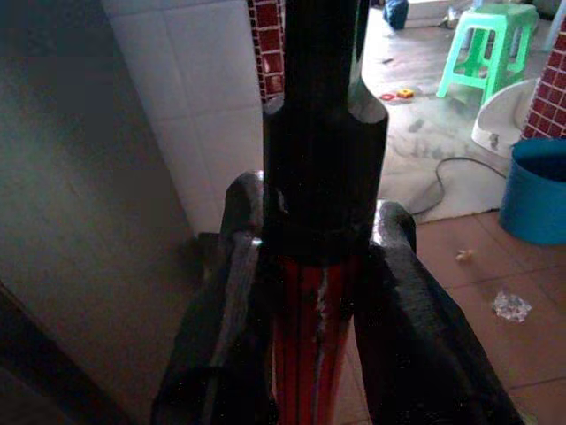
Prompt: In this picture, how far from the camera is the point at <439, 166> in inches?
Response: Maybe 59.1 inches.

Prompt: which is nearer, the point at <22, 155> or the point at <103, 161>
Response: The point at <22, 155> is nearer.

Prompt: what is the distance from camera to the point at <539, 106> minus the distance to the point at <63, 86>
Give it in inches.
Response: 30.3 inches behind.

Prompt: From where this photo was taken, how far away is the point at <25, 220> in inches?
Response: 13.9 inches or so.

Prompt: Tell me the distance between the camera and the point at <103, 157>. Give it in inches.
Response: Roughly 21.8 inches.

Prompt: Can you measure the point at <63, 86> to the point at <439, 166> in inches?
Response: About 54.9 inches.

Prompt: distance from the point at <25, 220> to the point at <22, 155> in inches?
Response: 2.8 inches

